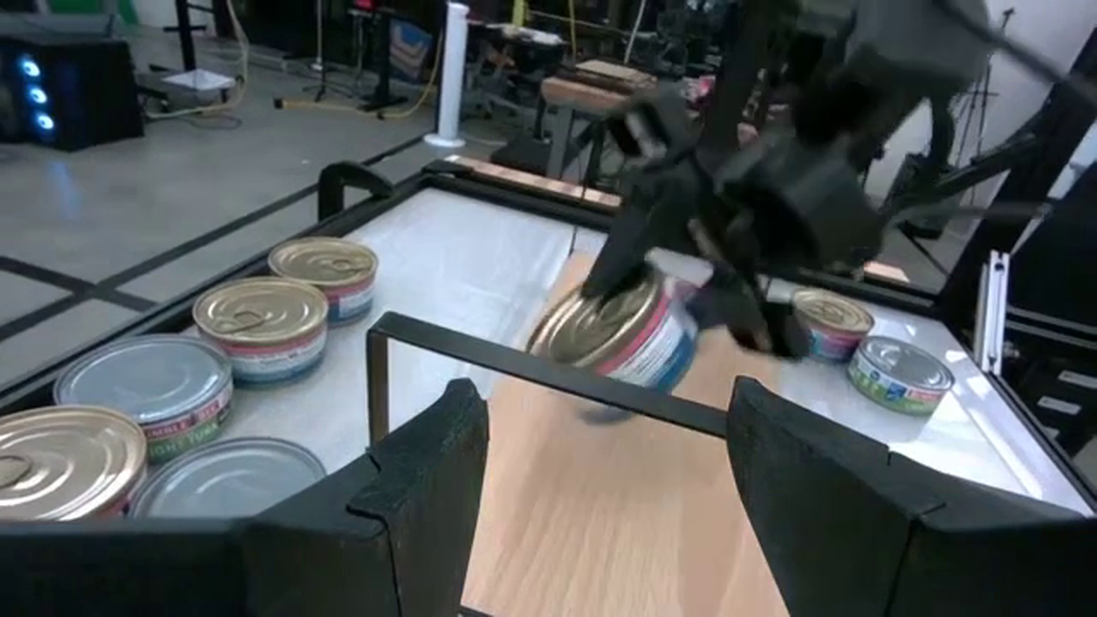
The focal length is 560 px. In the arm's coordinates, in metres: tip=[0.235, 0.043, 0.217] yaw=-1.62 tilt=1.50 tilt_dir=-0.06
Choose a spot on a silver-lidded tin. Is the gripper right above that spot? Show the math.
Silver-lidded tin: pixel (233, 477)
Where the gripper would land: below the image
Offset right in the image: about -0.155 m
Offset up in the image: about 0.138 m
Image right, in the arm's axes = (cos(yaw), sin(yaw)) = (cos(-1.62), sin(-1.62)) = (-0.049, -0.999)
Image up, in the arm's axes = (-sin(yaw), cos(yaw)) = (0.999, -0.049)
Move = offset right * image right + offset up * image up = -0.155 * (-0.049, -0.999) + 0.138 * (0.999, -0.049) = (0.145, 0.148) m
Target = tip + move = (0.235, 0.043) + (0.145, 0.148) = (0.380, 0.191) m
Length of the move = sqrt(0.145^2 + 0.148^2) = 0.207 m
Lined up (within 0.02 m)? 0.207 >= 0.02, so no
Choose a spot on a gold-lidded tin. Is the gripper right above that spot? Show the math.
Gold-lidded tin: pixel (261, 316)
Where the gripper would land: below the image
Offset right in the image: about -0.206 m
Offset up in the image: about 0.276 m
Image right, in the arm's axes = (cos(yaw), sin(yaw)) = (cos(-1.62), sin(-1.62)) = (-0.049, -0.999)
Image up, in the arm's axes = (-sin(yaw), cos(yaw)) = (0.999, -0.049)
Move = offset right * image right + offset up * image up = -0.206 * (-0.049, -0.999) + 0.276 * (0.999, -0.049) = (0.286, 0.192) m
Target = tip + move = (0.235, 0.043) + (0.286, 0.192) = (0.521, 0.235) m
Length of the move = sqrt(0.286^2 + 0.192^2) = 0.344 m
Lined up (within 0.02 m)? 0.344 >= 0.02, so no
